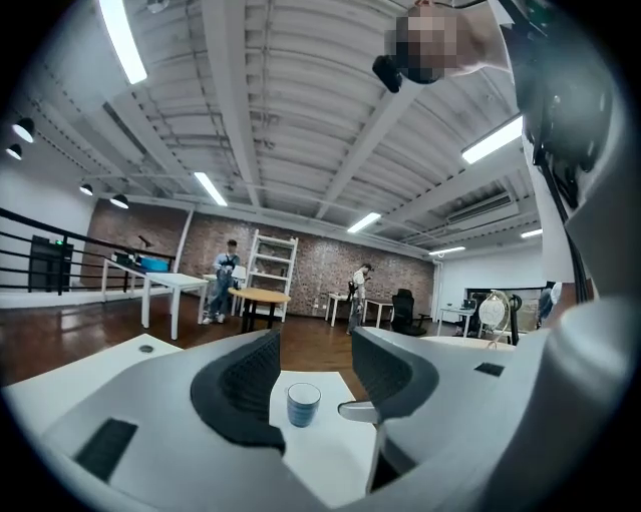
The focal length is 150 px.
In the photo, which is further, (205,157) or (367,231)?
(367,231)

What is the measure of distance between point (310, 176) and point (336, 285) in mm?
3126

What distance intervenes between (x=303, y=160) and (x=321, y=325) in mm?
3728

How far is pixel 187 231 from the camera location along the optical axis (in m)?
3.537

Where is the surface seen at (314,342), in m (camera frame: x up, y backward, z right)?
(-1.596, -2.577, -0.107)

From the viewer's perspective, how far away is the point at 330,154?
84.38 inches

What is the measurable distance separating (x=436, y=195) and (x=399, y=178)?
2.593ft

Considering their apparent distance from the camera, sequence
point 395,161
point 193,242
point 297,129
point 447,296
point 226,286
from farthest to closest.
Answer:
point 447,296 → point 193,242 → point 226,286 → point 395,161 → point 297,129

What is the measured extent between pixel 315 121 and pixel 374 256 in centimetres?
435.2

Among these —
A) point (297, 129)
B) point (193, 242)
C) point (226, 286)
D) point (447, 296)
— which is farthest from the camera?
point (447, 296)

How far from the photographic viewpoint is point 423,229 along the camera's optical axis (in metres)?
4.195

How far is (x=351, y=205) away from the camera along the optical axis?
3691 millimetres

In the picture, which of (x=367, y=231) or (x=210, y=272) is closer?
(x=210, y=272)

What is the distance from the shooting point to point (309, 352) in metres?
2.152

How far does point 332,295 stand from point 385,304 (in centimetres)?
155.1

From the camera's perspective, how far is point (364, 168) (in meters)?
2.334

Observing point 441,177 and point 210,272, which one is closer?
point 441,177

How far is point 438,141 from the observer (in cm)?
142.4

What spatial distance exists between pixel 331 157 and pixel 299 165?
638mm

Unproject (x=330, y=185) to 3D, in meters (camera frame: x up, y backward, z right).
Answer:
(1.426, -2.884, 0.206)

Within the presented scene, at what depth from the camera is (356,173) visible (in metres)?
2.498

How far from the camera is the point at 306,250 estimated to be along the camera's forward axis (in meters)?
4.442

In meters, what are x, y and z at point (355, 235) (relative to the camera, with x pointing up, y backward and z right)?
(0.663, -4.894, 1.161)
